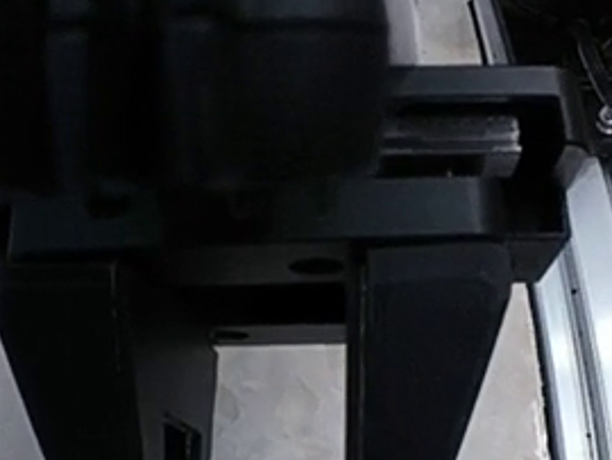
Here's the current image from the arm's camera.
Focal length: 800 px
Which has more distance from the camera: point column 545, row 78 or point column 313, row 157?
Point column 545, row 78.

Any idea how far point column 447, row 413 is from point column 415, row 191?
2.9cm.

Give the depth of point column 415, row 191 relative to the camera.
10.5cm.

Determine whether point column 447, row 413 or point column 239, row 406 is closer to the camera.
Point column 447, row 413.

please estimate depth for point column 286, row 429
27.9cm.

